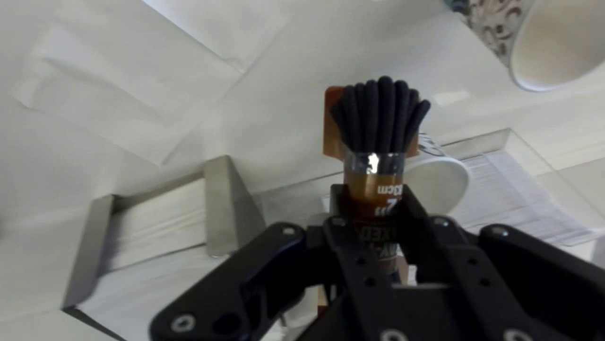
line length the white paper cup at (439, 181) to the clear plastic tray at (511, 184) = 15.6cm
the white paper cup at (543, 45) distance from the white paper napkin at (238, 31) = 20.9cm
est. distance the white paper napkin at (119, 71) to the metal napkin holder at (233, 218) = 14.0cm
